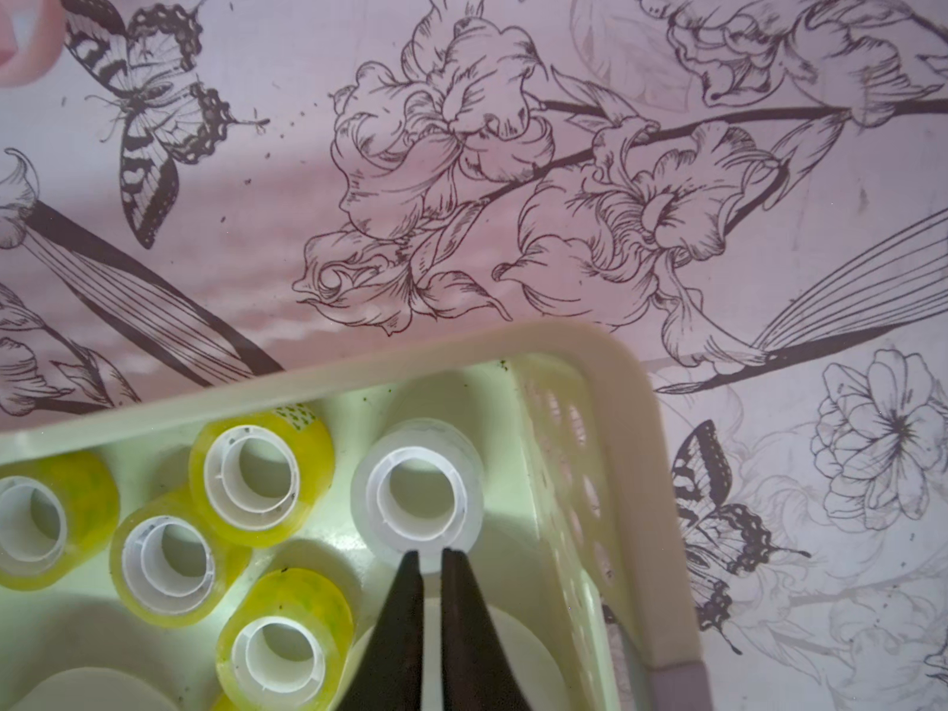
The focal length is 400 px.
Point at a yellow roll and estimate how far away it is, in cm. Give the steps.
Pixel: (252, 519)
Opposite edges: (192, 495), (333, 464)
Size in pixels = sqrt((333 - 192)^2 + (495 - 464)^2) = 144 px
True size: about 5.1 cm
Depth = focal length * true size / size in pixels = 400 * 5.1 / 144 = 14.2 cm
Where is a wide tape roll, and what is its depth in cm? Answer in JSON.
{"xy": [63, 482], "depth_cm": 15.3}
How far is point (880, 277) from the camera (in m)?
0.146
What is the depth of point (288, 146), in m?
0.154
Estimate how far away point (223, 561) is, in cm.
15.3
